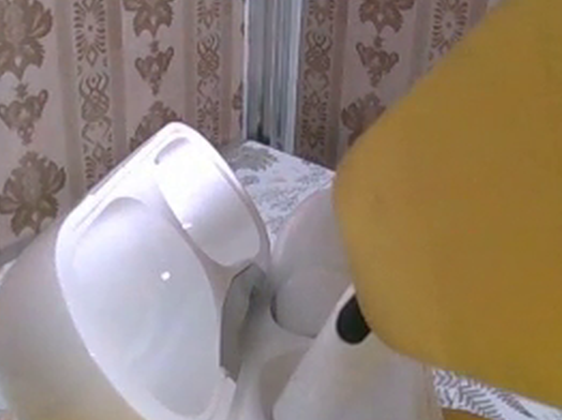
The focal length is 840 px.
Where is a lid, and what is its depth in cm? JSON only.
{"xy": [121, 309], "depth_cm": 6.9}
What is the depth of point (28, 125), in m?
0.660
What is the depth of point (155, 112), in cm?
77.7
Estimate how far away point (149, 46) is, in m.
0.742
